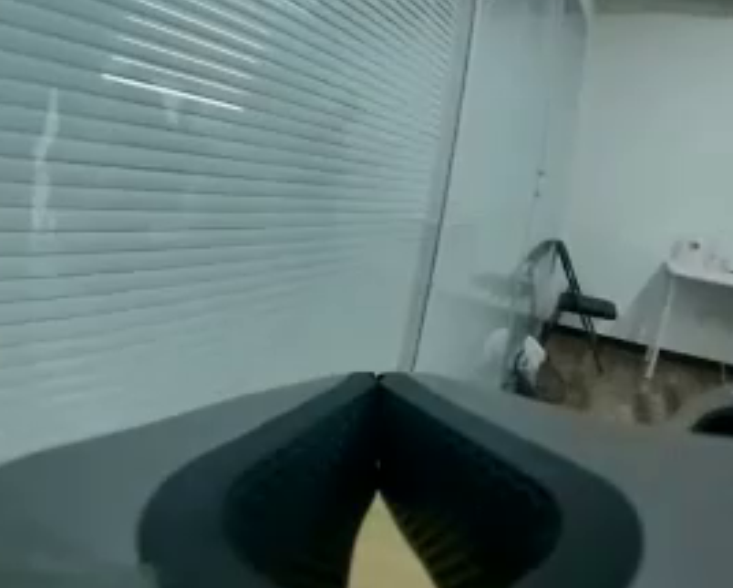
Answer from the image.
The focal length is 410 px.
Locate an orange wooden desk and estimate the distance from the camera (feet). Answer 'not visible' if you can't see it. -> not visible
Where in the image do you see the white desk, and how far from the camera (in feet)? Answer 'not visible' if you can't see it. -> (726, 277), 8.3 ft
